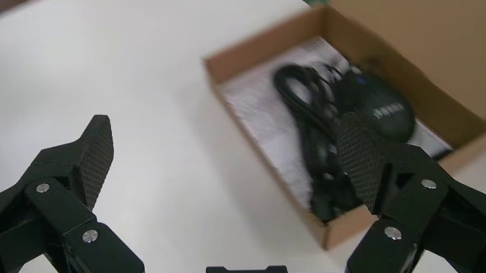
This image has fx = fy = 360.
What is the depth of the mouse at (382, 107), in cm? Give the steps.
True size ≈ 8.7 cm
Endpoints: (334, 83), (415, 124)
Size in the image = √((415 − 334)² + (124 − 83)²) = 91 px
Depth = focal length × true size ÷ size in the image = 360 × 8.7 ÷ 91 = 34.4 cm
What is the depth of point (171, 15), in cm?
56.9
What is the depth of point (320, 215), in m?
0.319
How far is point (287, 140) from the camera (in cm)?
38.8
